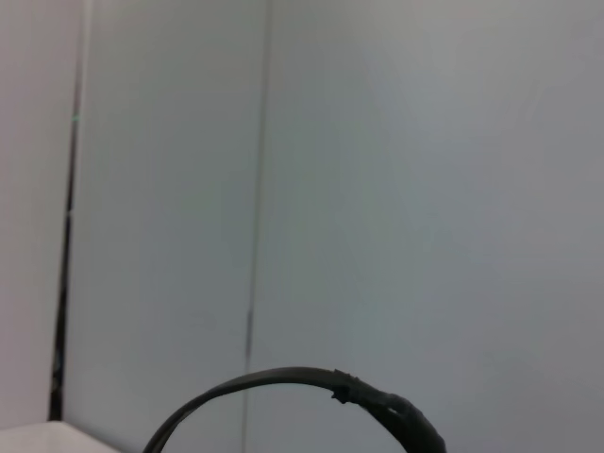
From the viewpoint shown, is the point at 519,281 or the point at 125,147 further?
the point at 125,147

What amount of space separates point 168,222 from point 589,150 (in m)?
0.473

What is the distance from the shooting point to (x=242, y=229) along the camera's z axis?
2.010 feet

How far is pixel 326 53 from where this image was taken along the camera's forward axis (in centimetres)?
54.3

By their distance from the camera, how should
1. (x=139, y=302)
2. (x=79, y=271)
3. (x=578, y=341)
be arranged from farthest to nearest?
(x=79, y=271) → (x=139, y=302) → (x=578, y=341)

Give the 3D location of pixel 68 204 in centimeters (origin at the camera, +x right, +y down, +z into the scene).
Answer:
(-34.4, -3.4, 82.7)

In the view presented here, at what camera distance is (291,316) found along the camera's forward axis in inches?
22.26

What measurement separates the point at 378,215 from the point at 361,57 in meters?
0.145

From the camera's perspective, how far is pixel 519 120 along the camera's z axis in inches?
16.71

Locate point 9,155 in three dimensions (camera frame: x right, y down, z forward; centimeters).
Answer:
(-39.2, -9.5, 75.9)

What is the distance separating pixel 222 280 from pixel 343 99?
24.2cm

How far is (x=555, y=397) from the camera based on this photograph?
0.408 metres

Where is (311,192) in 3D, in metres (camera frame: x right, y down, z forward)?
(0.003, -0.034, 0.551)

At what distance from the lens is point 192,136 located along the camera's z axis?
669 millimetres

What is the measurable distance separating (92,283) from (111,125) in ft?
0.729

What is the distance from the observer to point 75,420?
829 mm

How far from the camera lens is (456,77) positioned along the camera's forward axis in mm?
458

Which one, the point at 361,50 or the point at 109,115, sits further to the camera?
the point at 109,115

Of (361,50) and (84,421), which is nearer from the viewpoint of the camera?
(361,50)

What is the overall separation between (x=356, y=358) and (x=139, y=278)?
0.341 metres

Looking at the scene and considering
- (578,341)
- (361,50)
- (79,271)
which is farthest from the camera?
(79,271)

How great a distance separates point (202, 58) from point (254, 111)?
111 mm

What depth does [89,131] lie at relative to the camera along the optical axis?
0.813m
